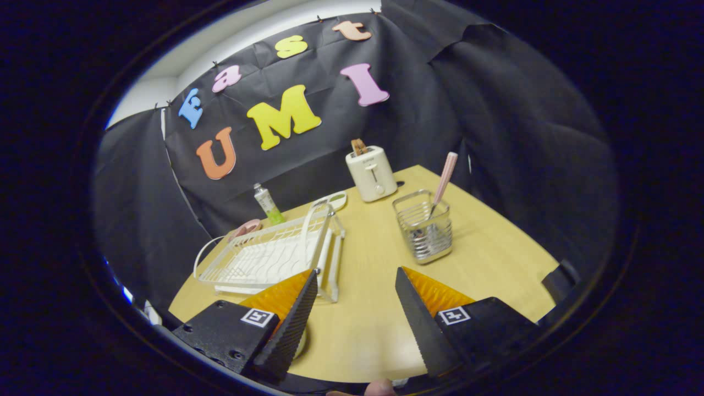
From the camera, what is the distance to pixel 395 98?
74.8 cm

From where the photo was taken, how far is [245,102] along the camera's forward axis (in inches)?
26.25

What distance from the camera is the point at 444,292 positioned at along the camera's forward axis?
9.1 cm

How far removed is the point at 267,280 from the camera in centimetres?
33.4

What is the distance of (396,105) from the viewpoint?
76.7 cm

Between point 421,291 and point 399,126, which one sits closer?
point 421,291

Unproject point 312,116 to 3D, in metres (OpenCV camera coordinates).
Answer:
(-0.224, -0.493, 0.765)

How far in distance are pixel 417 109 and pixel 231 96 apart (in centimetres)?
106.4

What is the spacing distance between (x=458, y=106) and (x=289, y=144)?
0.931 meters

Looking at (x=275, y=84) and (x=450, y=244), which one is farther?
(x=275, y=84)

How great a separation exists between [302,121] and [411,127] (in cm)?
55.7

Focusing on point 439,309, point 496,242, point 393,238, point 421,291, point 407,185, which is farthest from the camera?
point 407,185

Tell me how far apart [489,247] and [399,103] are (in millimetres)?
861

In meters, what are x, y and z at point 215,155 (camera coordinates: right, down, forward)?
(-0.837, -0.318, 0.759)

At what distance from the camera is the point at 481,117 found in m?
0.580

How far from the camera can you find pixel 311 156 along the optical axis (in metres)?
0.843

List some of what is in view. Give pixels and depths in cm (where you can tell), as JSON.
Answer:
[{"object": "dish rack", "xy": [269, 255], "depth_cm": 44.3}, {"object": "spoon", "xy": [444, 182], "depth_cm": 22.1}, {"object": "basket", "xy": [425, 225], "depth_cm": 23.6}, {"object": "plate", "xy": [301, 341]}]

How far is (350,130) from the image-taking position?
2.651 feet
